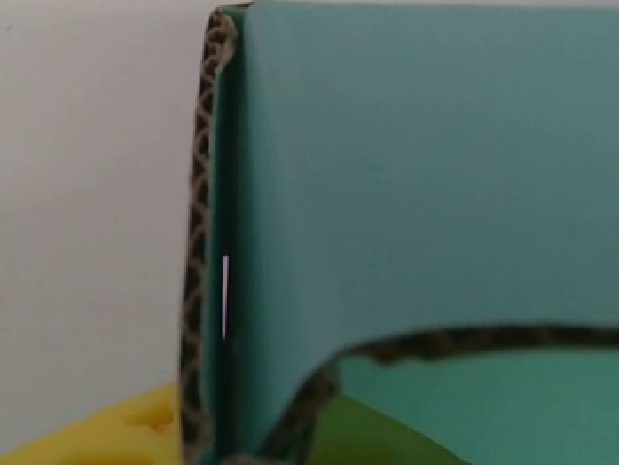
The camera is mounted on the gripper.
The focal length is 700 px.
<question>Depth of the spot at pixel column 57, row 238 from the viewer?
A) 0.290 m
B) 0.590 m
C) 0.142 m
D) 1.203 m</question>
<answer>C) 0.142 m</answer>
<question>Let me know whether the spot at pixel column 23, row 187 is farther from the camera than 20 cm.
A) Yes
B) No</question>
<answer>B) No</answer>
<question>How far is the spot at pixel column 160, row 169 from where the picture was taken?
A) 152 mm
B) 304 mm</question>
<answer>A) 152 mm</answer>
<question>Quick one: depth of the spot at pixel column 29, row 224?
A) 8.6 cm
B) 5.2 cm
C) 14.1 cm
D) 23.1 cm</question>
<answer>C) 14.1 cm</answer>
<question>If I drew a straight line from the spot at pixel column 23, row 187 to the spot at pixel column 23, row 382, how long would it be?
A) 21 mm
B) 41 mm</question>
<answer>B) 41 mm</answer>
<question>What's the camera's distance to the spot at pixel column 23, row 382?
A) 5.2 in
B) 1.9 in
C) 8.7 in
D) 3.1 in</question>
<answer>A) 5.2 in</answer>
